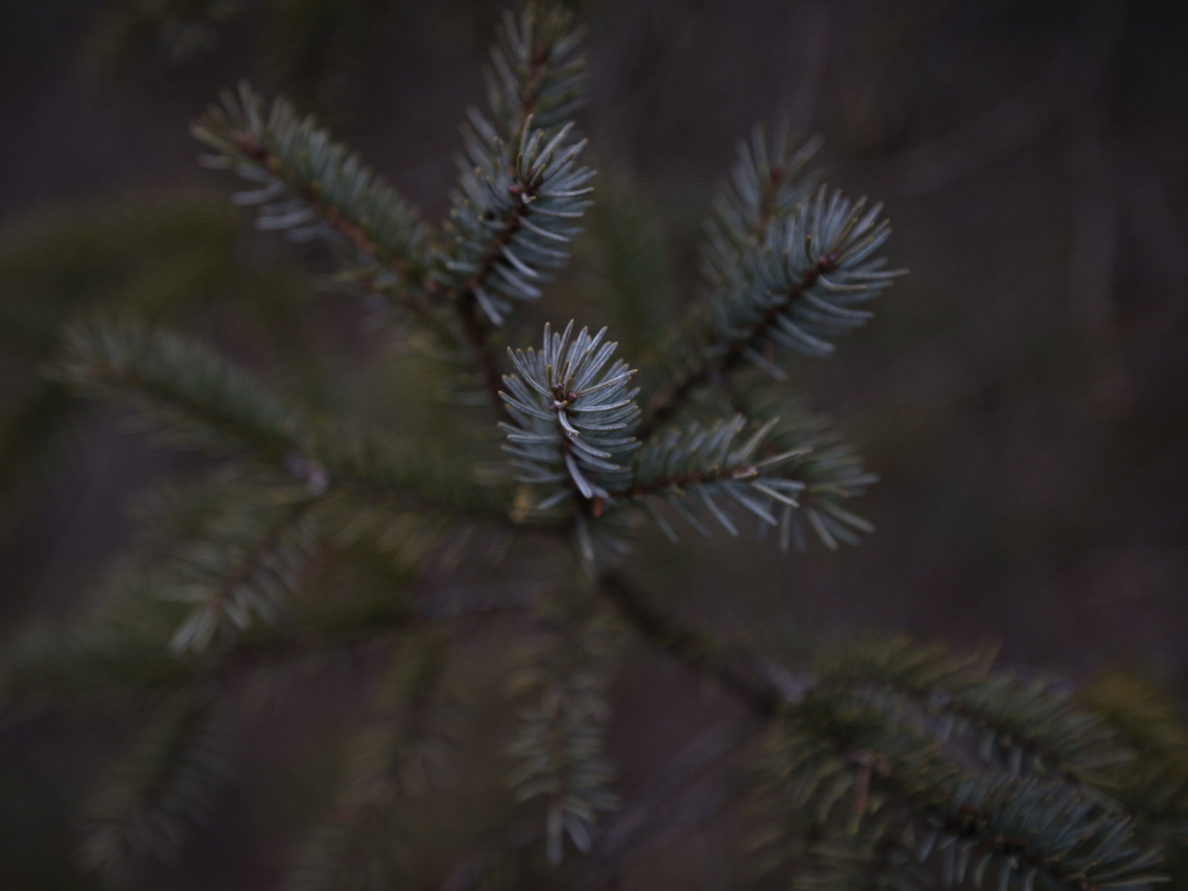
**Estimate the camera's range to the evergreen sprig near <566, 725>.
A: 55 centimeters
B: 109 centimeters
C: 14 centimeters
D: 27 centimeters**
D

